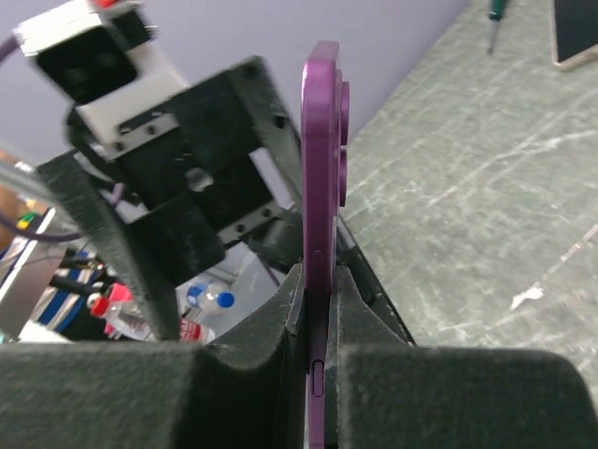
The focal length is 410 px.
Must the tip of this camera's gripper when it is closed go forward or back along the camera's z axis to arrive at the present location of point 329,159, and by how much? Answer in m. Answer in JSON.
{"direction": "back", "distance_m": 0.053}

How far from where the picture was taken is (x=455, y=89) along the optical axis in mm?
613

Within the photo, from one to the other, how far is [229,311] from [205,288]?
0.239 ft

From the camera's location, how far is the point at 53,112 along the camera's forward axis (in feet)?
2.436

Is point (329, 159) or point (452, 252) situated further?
point (452, 252)

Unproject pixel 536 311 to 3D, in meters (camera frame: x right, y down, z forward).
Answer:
(0.216, 0.079, 0.349)

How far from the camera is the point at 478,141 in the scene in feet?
1.685

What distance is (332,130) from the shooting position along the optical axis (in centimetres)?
9.3

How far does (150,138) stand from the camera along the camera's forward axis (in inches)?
9.62

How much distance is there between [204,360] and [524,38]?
66.1cm

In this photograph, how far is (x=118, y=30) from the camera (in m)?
0.217

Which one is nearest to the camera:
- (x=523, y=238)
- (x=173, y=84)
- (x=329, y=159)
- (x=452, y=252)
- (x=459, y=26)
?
(x=329, y=159)

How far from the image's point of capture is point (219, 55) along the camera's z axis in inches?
28.36

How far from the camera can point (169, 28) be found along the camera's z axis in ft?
2.268

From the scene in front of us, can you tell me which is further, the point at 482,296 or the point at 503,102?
the point at 503,102

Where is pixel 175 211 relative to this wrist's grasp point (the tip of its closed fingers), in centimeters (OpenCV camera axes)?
(-8.2, -2.6, 10.0)

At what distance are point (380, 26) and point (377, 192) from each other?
32.1 centimetres

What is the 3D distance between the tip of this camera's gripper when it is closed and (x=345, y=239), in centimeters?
50.0

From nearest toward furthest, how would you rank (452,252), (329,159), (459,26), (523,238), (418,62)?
(329,159) → (523,238) → (452,252) → (459,26) → (418,62)

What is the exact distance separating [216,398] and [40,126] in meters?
0.861

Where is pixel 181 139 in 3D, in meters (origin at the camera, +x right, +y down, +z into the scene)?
(-0.071, -0.052, 0.254)

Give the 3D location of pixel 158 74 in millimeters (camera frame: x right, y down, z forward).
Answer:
(-82, -88, 244)

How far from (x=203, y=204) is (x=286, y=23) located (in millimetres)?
557

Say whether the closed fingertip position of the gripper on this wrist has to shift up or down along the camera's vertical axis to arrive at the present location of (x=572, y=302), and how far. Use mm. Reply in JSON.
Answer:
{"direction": "down", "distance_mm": 50}

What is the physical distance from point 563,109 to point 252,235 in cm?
38.9

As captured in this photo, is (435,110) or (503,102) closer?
(503,102)

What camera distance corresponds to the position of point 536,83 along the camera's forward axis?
0.482 m
